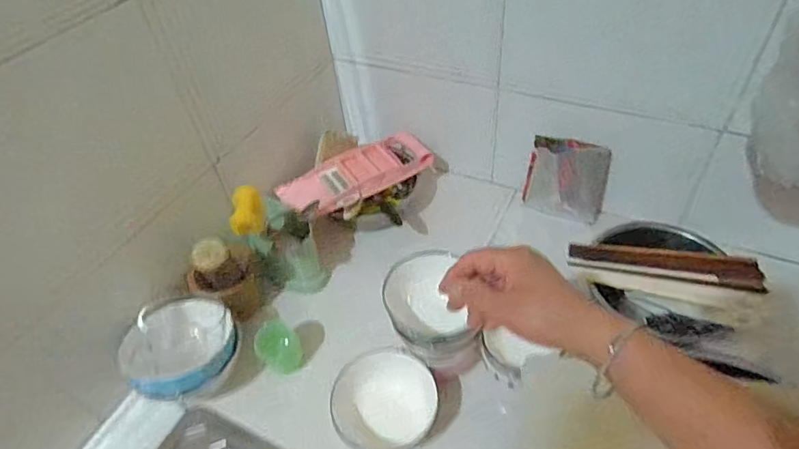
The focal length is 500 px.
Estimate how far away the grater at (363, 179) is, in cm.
90.3
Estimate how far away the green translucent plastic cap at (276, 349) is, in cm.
70.4
